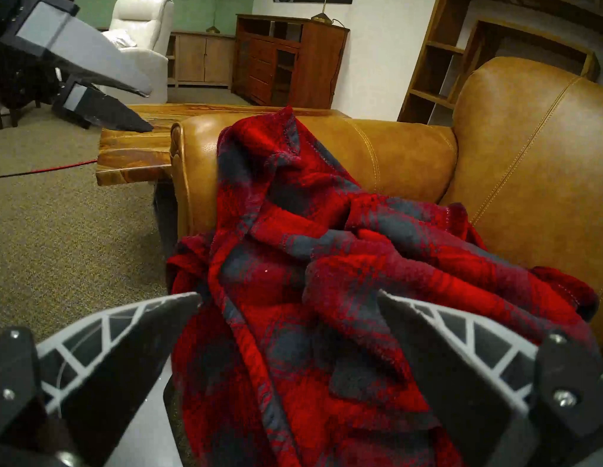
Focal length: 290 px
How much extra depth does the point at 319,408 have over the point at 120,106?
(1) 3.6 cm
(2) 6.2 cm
1
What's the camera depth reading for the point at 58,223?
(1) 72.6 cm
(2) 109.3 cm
2
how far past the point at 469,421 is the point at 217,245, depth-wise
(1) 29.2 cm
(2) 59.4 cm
1
